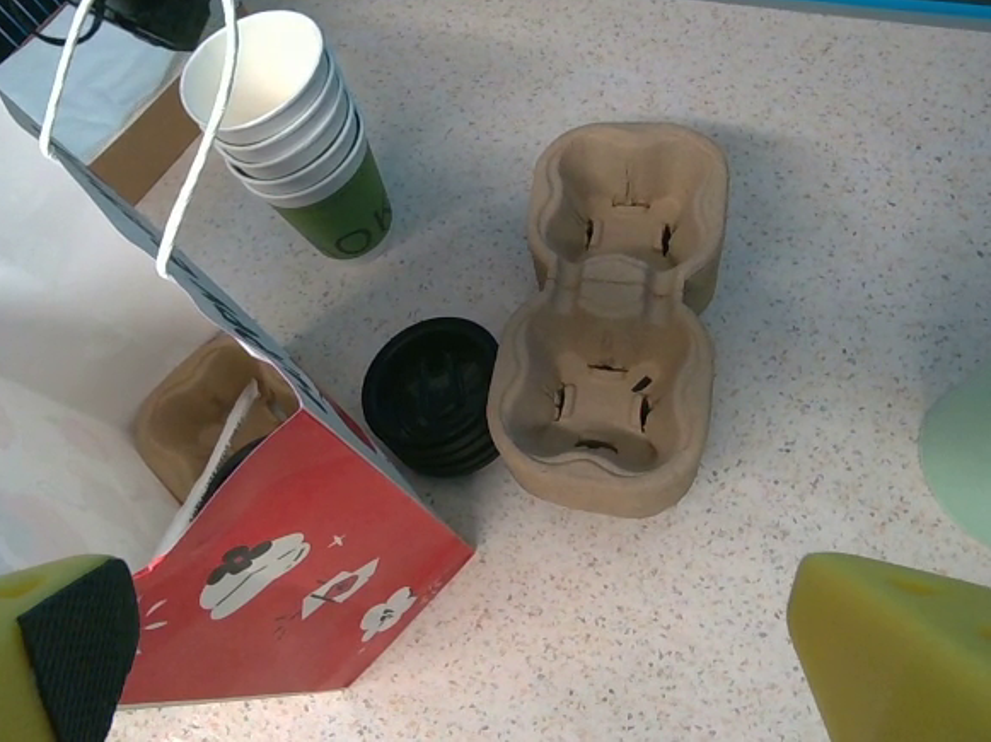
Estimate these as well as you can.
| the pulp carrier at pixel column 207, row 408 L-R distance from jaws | 0.165 m to the left |
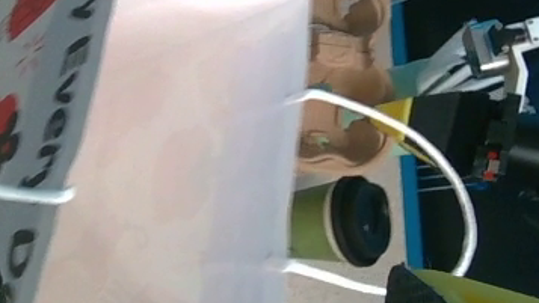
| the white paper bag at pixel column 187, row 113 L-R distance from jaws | 0.005 m to the left |
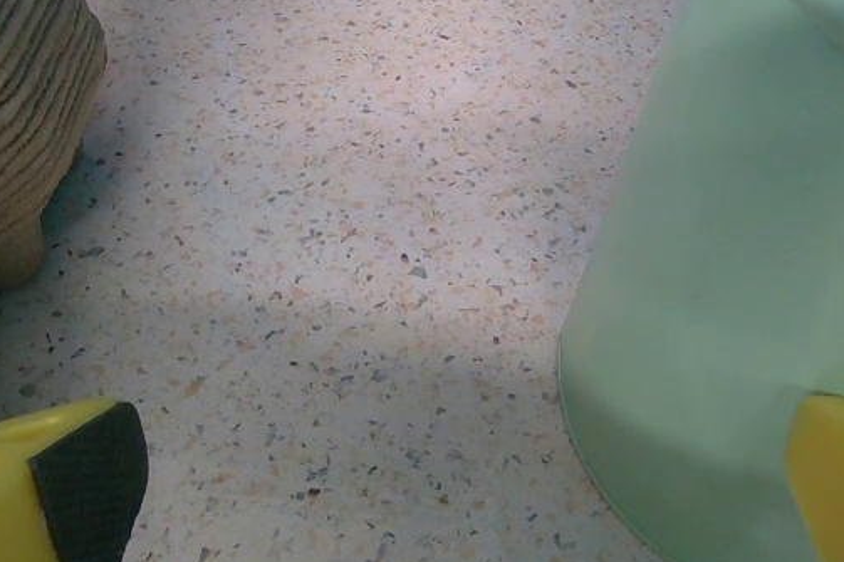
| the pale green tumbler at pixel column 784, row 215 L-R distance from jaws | 0.041 m to the right |
